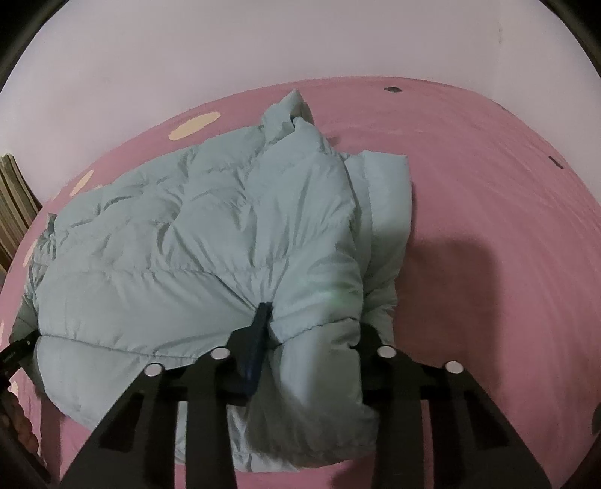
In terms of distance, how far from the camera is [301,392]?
0.230ft

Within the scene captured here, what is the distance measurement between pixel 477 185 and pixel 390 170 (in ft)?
0.372

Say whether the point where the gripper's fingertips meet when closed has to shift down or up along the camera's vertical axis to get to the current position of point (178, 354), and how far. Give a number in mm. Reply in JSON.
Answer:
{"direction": "down", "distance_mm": 20}

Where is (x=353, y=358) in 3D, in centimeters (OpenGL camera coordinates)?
(1.8, -3.7, -7.5)

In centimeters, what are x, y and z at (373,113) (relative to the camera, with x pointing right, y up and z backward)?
(10.0, 19.9, -27.0)

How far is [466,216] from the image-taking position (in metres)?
0.152

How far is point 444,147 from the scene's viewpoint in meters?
0.209

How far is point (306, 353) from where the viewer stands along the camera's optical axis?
79 millimetres

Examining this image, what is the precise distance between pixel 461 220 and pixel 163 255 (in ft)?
0.739

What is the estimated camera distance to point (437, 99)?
1.011 ft

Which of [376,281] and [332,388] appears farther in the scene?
[376,281]

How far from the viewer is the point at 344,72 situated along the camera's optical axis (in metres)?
0.411

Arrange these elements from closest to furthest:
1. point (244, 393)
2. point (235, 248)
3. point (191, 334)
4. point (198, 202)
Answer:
point (244, 393) → point (191, 334) → point (235, 248) → point (198, 202)

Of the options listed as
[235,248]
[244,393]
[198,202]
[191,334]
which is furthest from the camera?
[198,202]

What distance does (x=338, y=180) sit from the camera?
0.131 metres

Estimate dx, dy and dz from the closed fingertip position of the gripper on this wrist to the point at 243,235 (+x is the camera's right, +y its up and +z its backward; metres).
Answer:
(-0.037, 0.048, -0.006)

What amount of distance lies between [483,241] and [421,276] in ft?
0.227

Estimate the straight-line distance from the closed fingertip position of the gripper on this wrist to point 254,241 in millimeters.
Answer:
53

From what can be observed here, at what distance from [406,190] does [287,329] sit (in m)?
0.116

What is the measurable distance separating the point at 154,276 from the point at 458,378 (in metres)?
0.173

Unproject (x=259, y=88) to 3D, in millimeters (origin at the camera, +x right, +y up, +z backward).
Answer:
(-102, 385, -425)

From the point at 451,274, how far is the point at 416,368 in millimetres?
90

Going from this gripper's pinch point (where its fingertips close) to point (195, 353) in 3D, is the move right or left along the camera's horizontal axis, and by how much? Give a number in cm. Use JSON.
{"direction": "left", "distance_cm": 5.9}

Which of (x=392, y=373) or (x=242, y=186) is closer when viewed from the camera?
(x=392, y=373)

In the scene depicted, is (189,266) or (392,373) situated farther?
(189,266)

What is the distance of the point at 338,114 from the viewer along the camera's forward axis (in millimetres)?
277

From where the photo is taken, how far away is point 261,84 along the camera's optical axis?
1.408ft
